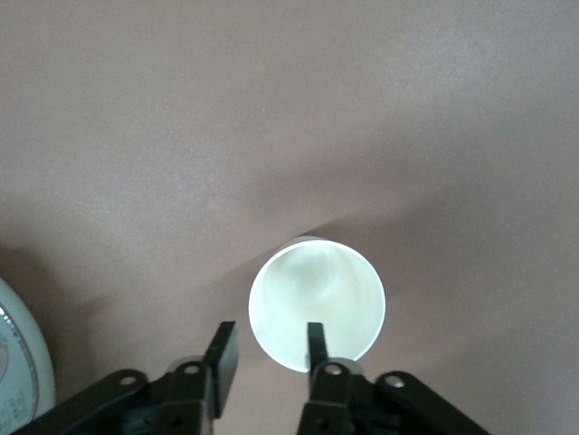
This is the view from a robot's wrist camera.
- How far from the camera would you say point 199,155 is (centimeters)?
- About 26.6 cm
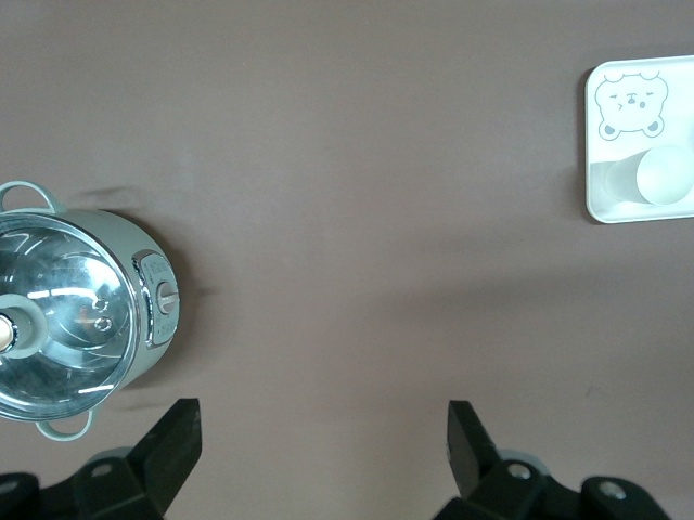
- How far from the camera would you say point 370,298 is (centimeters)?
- About 61.4 cm
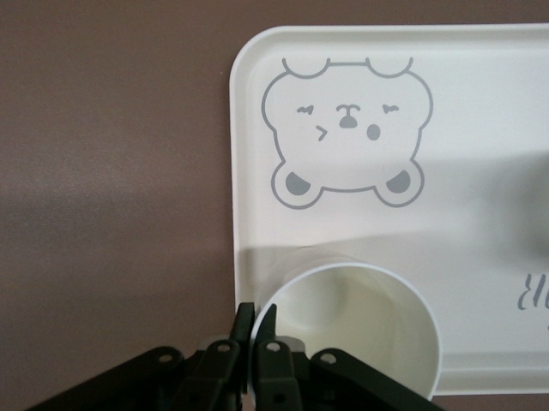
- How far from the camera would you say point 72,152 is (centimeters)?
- About 20.4 cm
